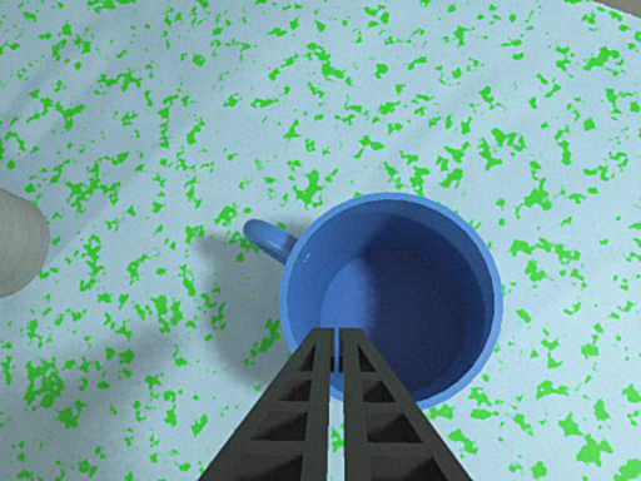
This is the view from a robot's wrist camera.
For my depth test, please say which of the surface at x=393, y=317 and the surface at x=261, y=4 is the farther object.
surface at x=261, y=4

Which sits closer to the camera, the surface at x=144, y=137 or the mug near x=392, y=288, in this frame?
mug near x=392, y=288

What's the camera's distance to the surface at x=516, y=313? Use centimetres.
27.5

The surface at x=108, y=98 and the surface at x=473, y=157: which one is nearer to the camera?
surface at x=473, y=157

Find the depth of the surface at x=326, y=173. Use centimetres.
31.0

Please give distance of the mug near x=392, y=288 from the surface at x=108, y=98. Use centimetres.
22.4

